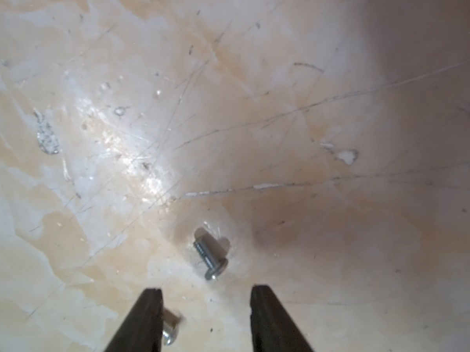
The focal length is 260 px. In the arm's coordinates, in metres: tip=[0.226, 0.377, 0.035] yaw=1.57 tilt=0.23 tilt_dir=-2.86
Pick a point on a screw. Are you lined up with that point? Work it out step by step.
Screw: at (215, 264)
Spot straight below the gripper: (207, 268)
Gap right in the image ≈ 0.003 m
Gap up in the image ≈ 0.002 m
Image right, in the arm's axes = (cos(yaw), sin(yaw)) = (cos(1.57), sin(1.57)) = (0.001, 1.000)
Image up, in the arm's axes = (-sin(yaw), cos(yaw)) = (-1.000, 0.001)
Move = gap right · image right + gap up · image up = 0.003 · (0.001, 1.000) + 0.002 · (-1.000, 0.001) = (-0.002, 0.003) m
New position = tip + move = (0.226, 0.377) + (-0.002, 0.003) = (0.224, 0.380) m
Length of the move = √((-0.002)² + 0.003²) = 0.004 m
Lined up (within 0.02 m)? 0.004 < 0.02, so yes
